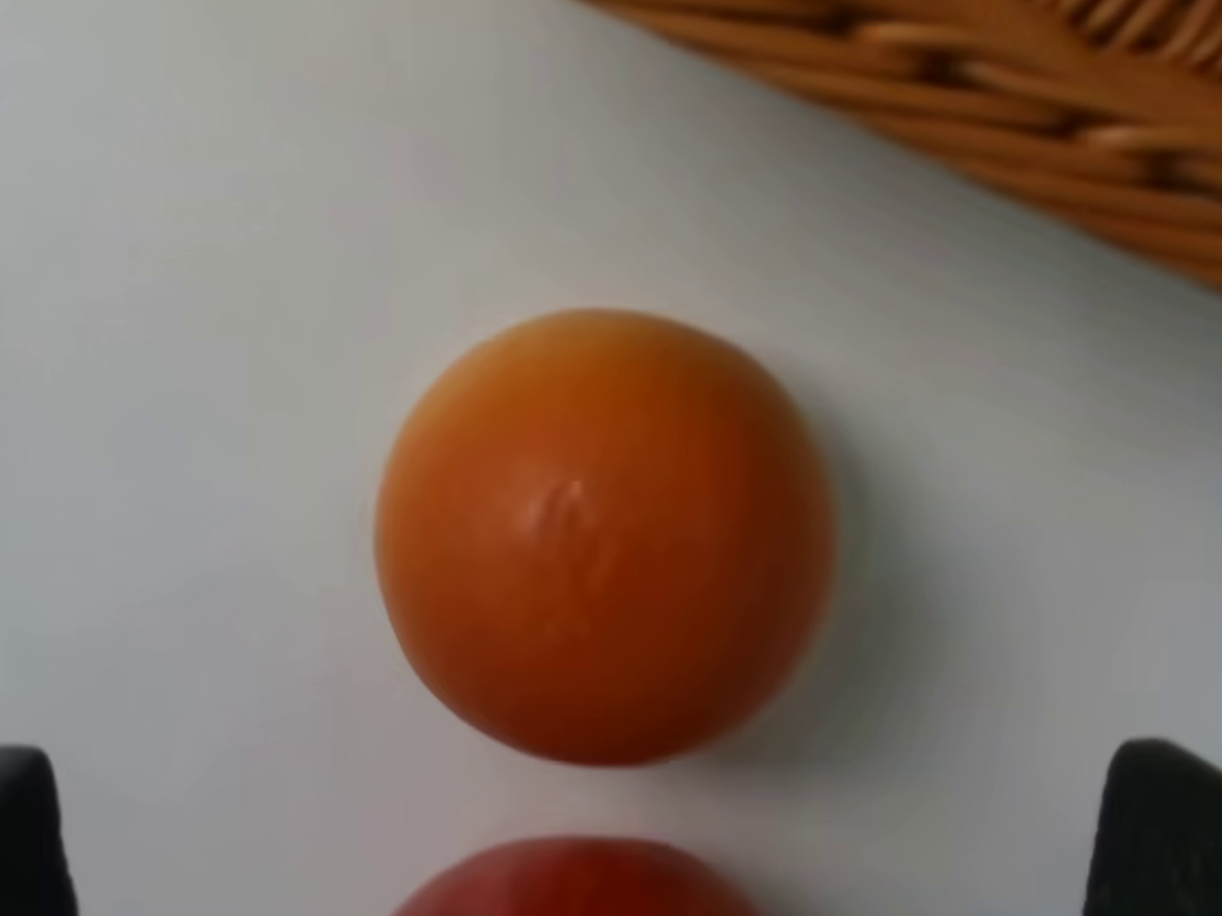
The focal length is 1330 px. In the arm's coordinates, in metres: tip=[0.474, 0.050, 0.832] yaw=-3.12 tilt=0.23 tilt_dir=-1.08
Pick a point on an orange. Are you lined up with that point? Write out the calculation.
Orange: at (604, 532)
Going straight down, the gripper lands at: (582, 602)
Error right in the image ≈ 0.002 m
Error up in the image ≈ 0.009 m
Image right, in the arm's axes = (cos(yaw), sin(yaw)) = (cos(-3.12), sin(-3.12)) = (-1.000, -0.022)
Image up, in the arm's axes = (-sin(yaw), cos(yaw)) = (0.022, -1.000)
Move = error right × image right + error up × image up = 0.002 × (-1.000, -0.022) + 0.009 × (0.022, -1.000) = (-0.002, -0.009) m
Goal = tip + move = (0.474, 0.050) + (-0.002, -0.009) = (0.472, 0.041) m
Length of the move = √((-0.002)² + (-0.009)²) = 0.009 m
Lined up (within 0.02 m)? 0.009 < 0.02, so yes
